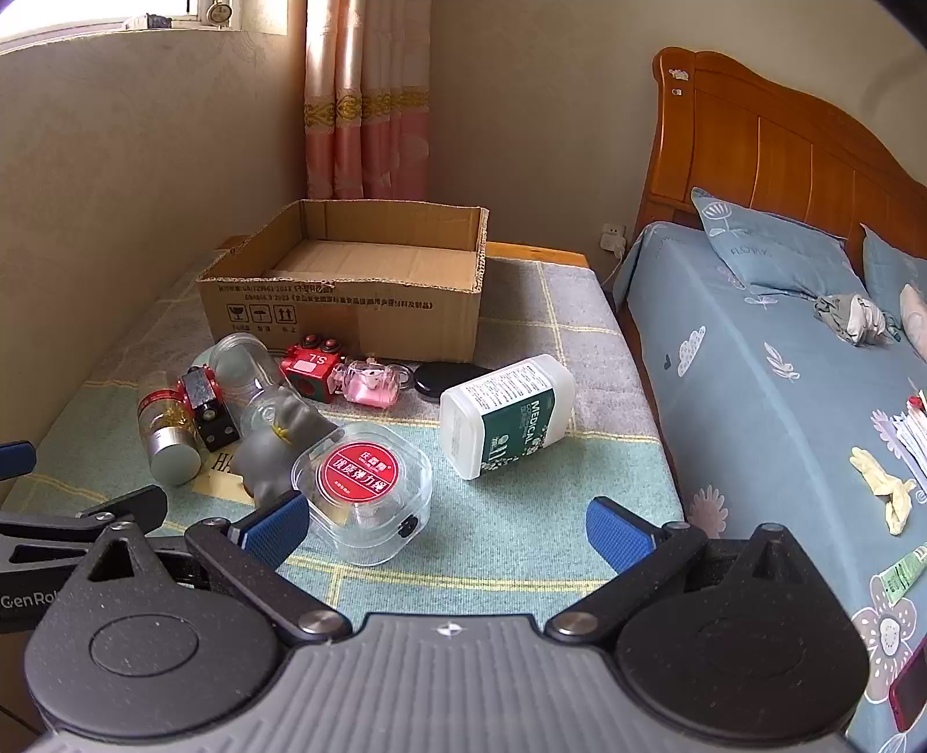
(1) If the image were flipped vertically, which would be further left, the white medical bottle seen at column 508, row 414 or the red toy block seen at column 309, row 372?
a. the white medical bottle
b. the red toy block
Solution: b
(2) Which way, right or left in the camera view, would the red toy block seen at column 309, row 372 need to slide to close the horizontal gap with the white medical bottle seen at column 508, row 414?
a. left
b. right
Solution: b
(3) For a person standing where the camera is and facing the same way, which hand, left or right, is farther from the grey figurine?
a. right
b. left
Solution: a
